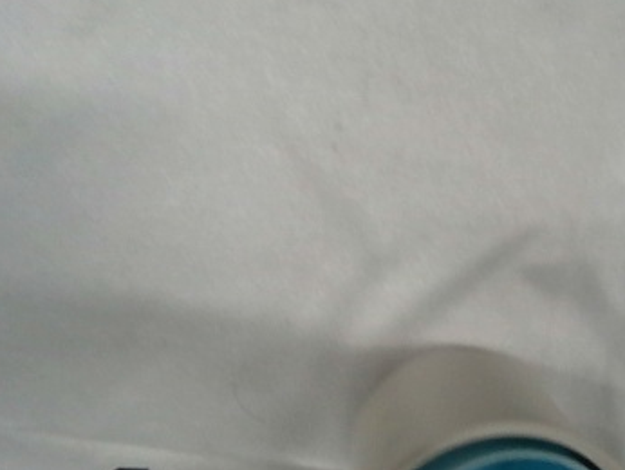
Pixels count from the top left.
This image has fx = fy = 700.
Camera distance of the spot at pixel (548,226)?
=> ~27.3 cm
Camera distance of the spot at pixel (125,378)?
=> ~28.8 cm
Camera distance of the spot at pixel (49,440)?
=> ~29.3 cm
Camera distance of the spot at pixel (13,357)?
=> ~28.8 cm
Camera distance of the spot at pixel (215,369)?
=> ~28.6 cm
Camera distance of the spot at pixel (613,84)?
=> ~26.3 cm
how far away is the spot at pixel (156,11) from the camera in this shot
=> ~26.5 cm
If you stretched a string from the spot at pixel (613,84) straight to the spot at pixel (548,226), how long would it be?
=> ~6.2 cm
